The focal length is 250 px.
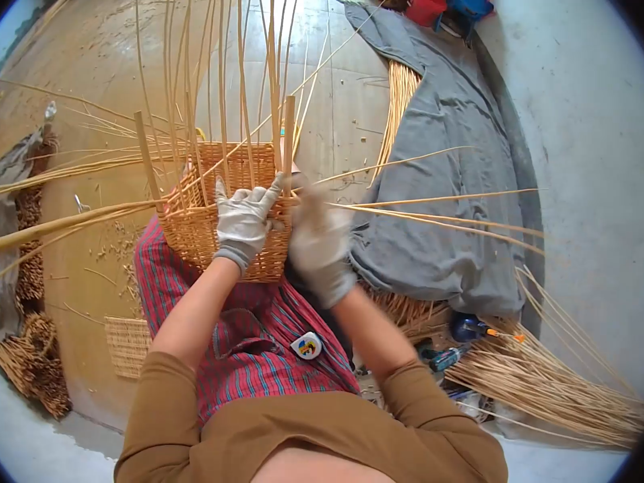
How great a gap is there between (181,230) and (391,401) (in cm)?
50.7

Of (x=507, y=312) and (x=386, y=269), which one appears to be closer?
(x=386, y=269)

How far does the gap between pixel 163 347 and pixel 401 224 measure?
2.419ft

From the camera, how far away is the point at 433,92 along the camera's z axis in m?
0.888

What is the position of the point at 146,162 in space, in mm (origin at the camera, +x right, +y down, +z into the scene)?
(-307, -141, 339)

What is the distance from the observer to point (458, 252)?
788 millimetres

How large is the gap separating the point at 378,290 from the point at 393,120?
69.9 centimetres

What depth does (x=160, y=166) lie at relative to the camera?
2.434 feet

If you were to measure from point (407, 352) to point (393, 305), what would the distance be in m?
0.559

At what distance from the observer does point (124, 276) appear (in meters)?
0.708

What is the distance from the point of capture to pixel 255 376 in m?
0.387

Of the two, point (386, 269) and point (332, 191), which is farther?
point (332, 191)

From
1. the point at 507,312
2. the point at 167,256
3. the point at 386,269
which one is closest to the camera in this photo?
the point at 167,256

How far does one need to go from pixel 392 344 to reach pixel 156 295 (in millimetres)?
456

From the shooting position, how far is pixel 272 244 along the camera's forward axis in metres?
0.548

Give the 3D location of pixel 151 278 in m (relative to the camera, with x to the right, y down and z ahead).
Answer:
(-0.348, 0.077, 0.417)

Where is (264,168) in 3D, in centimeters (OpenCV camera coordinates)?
(-18.5, -23.8, 76.6)

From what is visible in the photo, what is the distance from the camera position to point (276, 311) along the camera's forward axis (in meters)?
0.500

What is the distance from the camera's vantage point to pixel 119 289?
2.306 feet

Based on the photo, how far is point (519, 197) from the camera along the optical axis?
3.524ft

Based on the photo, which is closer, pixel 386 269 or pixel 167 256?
pixel 167 256

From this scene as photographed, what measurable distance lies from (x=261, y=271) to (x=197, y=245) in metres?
0.165

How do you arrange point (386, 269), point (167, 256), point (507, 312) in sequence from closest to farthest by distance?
point (167, 256), point (386, 269), point (507, 312)
